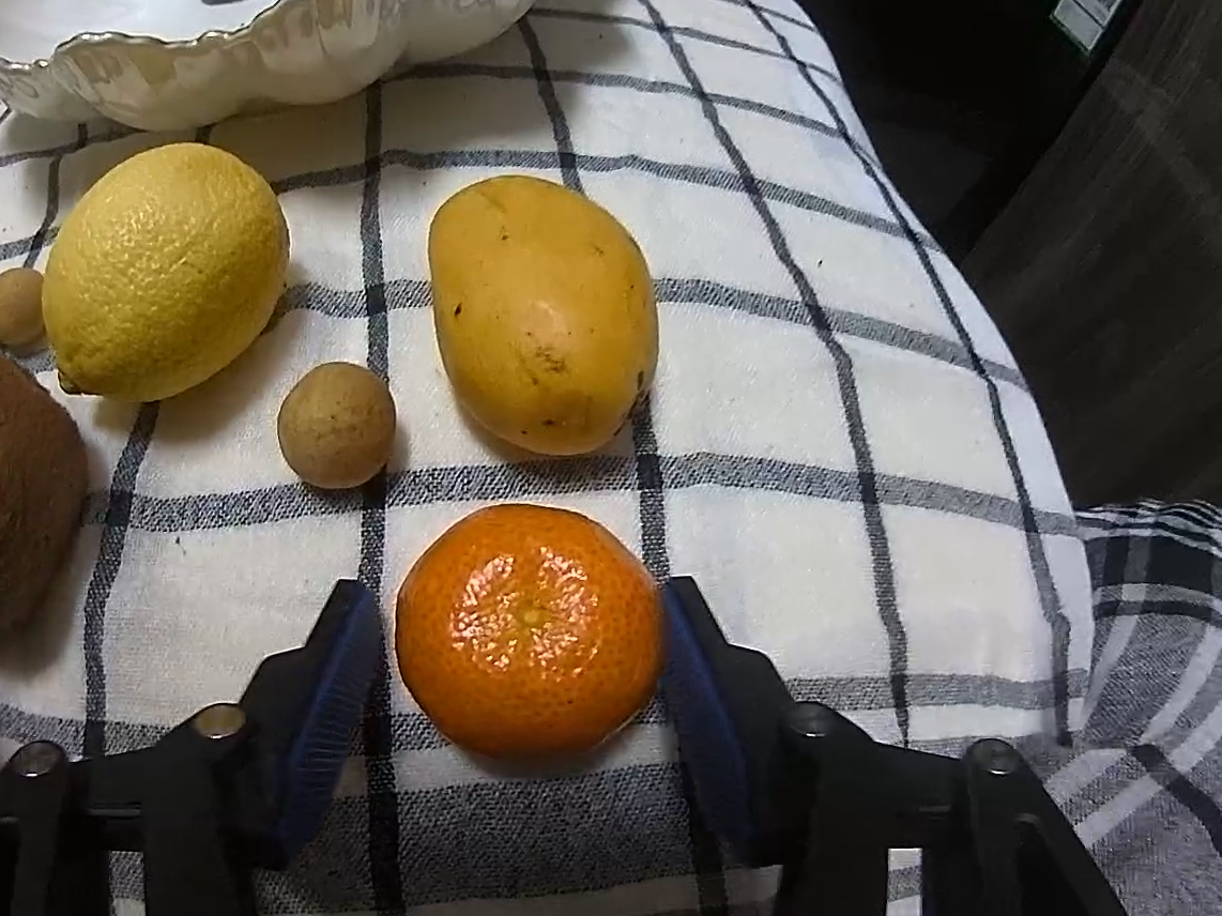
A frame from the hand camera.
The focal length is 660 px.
**If this photo were rotated 360 degrees, which side would the white scalloped bowl seen at (333, 54) be on, right or left?**
Left

**Which half of the picture would contain the part of the white scalloped bowl seen at (333, 54), left or right, after a flip that keeps the left and right edges where they are?**
Left

